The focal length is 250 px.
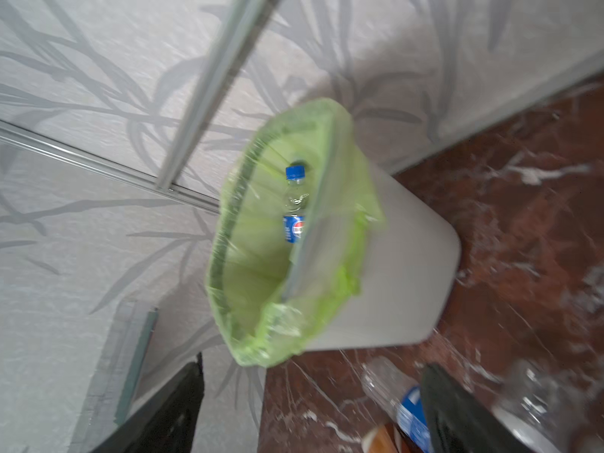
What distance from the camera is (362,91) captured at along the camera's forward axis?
0.43m

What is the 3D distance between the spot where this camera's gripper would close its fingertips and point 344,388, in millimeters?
488

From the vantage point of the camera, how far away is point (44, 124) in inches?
23.02

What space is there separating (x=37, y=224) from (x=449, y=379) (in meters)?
0.84

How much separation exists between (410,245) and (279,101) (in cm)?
34.0

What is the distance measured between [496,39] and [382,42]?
150mm

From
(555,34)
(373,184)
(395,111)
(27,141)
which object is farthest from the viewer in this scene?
(27,141)

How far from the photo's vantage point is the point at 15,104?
54.0 centimetres

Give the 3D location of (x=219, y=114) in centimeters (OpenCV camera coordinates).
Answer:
(-16.4, -20.9, 51.6)

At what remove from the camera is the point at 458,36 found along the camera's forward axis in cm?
34.0

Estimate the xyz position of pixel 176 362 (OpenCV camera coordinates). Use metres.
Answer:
(-0.338, 0.343, 0.695)

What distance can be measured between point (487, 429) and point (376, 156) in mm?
556

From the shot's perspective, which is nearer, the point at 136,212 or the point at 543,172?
the point at 543,172

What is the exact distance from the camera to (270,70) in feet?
1.38

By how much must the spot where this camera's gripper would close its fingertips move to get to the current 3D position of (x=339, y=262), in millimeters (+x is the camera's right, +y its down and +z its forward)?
(32, -21, 132)

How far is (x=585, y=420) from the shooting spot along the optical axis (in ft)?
0.82

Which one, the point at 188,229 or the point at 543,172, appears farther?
the point at 188,229

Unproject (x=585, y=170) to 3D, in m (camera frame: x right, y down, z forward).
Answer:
(0.344, -0.064, 0.300)

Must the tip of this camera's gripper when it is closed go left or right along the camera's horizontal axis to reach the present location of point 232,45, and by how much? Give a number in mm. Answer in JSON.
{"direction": "left", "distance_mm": 99}

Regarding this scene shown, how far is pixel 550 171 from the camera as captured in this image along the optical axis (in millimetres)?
327

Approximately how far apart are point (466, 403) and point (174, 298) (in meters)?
0.79

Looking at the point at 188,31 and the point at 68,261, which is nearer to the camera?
the point at 188,31

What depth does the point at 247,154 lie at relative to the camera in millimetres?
412

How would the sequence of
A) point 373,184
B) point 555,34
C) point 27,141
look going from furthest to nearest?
point 27,141 → point 555,34 → point 373,184

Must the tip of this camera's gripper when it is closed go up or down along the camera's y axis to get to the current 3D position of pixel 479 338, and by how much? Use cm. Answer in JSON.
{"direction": "down", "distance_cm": 9.2}

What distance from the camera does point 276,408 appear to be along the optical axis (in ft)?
2.17

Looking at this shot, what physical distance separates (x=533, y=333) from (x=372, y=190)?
28.0 centimetres
